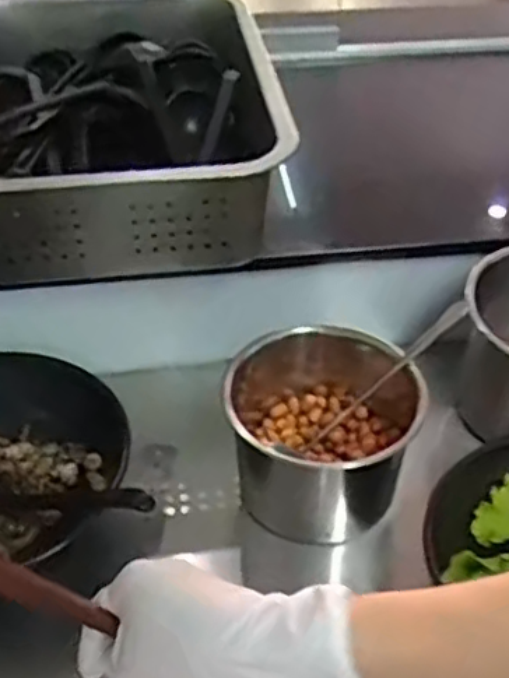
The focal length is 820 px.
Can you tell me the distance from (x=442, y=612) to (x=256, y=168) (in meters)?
0.33

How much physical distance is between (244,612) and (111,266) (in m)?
0.33

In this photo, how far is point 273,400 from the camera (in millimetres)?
633

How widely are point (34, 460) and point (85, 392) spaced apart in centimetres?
6.4

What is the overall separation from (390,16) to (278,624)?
2.694 ft

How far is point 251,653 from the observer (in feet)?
1.09

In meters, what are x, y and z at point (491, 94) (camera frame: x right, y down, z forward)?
(0.301, -0.309, 1.066)

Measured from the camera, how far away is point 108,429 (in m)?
0.58

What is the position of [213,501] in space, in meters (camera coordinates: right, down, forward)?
(-0.031, 0.120, 0.601)

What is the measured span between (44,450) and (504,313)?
393mm

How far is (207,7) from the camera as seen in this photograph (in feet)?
2.50

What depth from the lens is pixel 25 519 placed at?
1.846ft

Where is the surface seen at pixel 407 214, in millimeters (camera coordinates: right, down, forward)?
(255, -205, 1382)

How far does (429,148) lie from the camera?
1225mm

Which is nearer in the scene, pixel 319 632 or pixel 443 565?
pixel 319 632

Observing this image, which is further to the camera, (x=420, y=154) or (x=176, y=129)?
(x=420, y=154)

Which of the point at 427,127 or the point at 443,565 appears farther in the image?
the point at 427,127

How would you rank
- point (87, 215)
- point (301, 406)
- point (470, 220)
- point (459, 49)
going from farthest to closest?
point (470, 220), point (459, 49), point (301, 406), point (87, 215)

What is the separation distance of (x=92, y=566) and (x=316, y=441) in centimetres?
18.5

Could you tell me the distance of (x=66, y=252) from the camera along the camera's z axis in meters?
0.59

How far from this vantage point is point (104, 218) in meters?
0.57

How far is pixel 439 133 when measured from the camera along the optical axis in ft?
3.89

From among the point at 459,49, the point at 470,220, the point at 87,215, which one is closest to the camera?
the point at 87,215
